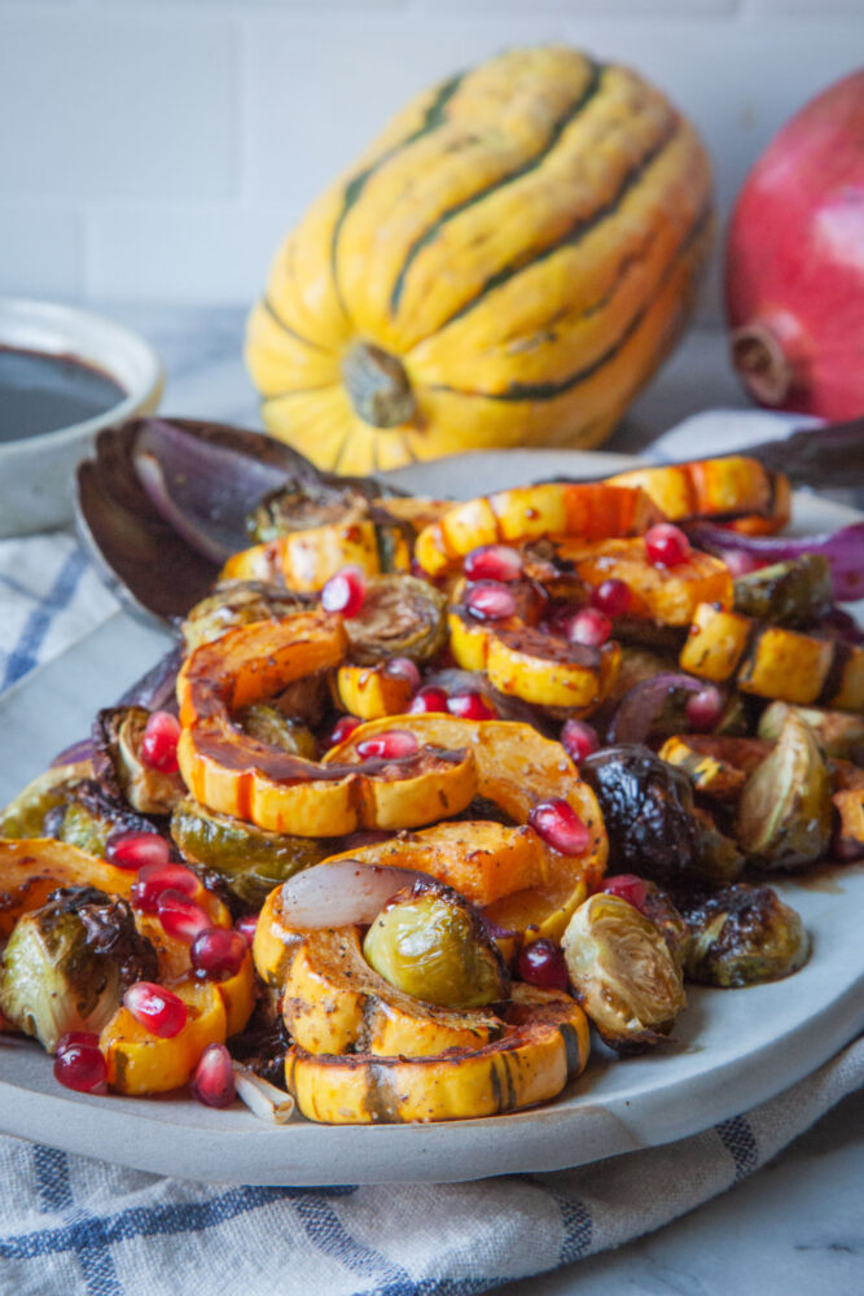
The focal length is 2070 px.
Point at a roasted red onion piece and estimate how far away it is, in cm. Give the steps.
Location: (341, 893)
Opposite edges: (283, 906), (425, 875)
Span in pixels = √((425 - 283)² + (906 - 875)²) = 145 px
Actual span ≈ 3.2 cm
Distance from the camera = focal length × actual span / span in pixels = 2070 × 3.2 / 145 = 45.7 cm
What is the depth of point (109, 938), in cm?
45.2
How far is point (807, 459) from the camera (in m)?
0.731
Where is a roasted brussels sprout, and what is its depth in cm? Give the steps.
Location: (786, 802)
Opposite edges: (775, 867), (799, 718)
Span in pixels = √((799 - 775)² + (867 - 718)²) = 151 px
Actual span ≈ 3.7 cm
Distance from the camera = focal length × actual span / span in pixels = 2070 × 3.7 / 151 = 50.7 cm
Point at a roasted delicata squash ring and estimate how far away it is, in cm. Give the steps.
Location: (451, 1073)
Opposite edges: (298, 1102), (588, 1042)
Span in pixels = √((588 - 298)² + (1102 - 1042)²) = 296 px
Actual span ≈ 6.0 cm
Distance from the camera = focal length × actual span / span in pixels = 2070 × 6.0 / 296 = 42.0 cm
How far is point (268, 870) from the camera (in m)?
0.479
